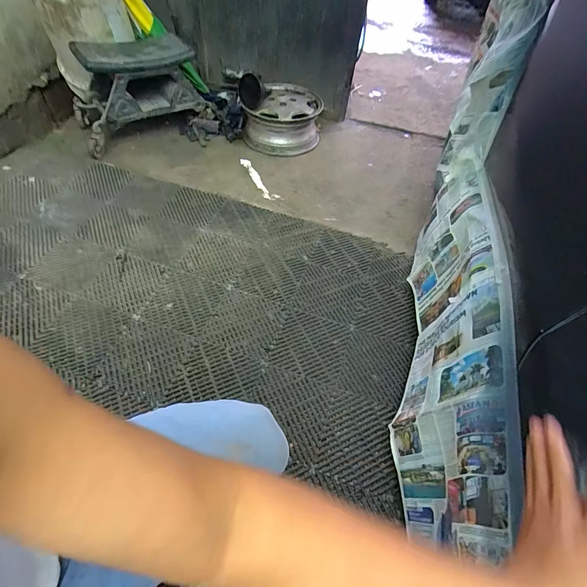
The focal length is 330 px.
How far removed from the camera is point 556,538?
27.4 centimetres

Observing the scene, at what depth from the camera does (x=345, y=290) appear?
1.087 metres

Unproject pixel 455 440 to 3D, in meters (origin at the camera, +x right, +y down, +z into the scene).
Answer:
(0.268, 0.243, 0.550)

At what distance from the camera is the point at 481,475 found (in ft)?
1.560

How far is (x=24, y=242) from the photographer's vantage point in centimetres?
111.1

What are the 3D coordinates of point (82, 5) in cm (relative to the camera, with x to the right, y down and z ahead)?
(-80.9, -110.4, 127.9)

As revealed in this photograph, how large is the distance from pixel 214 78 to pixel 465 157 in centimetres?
155.5

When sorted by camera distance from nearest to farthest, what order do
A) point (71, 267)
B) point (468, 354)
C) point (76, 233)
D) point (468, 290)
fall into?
point (468, 354) → point (468, 290) → point (71, 267) → point (76, 233)

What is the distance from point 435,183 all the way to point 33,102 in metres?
1.990

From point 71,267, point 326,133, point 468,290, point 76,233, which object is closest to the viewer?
point 468,290

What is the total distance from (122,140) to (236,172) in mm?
536

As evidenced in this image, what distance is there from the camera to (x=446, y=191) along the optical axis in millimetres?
1012

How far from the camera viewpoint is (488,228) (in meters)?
0.741

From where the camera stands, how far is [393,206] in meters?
1.368

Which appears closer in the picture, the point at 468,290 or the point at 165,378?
the point at 468,290

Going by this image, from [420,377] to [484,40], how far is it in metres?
1.171

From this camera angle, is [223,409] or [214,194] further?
[214,194]

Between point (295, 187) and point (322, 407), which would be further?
point (295, 187)

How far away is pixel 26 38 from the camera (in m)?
1.442

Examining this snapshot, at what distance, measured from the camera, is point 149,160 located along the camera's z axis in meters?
1.429

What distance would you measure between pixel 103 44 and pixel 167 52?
251 millimetres

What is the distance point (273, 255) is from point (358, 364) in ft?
1.549

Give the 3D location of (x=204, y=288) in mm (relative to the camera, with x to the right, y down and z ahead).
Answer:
(-282, -16, 1057)
